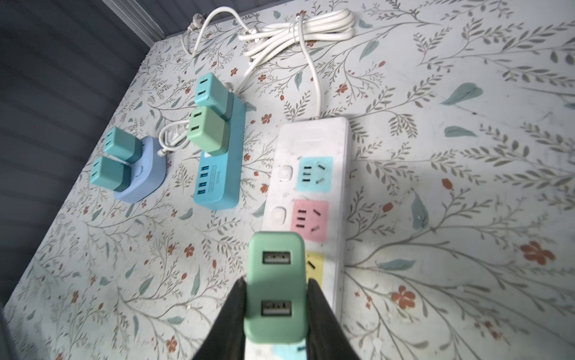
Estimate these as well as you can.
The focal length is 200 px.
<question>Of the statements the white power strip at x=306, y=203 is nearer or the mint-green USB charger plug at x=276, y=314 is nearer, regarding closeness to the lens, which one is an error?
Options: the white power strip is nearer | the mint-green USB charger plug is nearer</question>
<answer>the white power strip is nearer</answer>
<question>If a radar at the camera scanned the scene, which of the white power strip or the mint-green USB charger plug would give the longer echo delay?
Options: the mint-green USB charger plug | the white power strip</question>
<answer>the white power strip</answer>
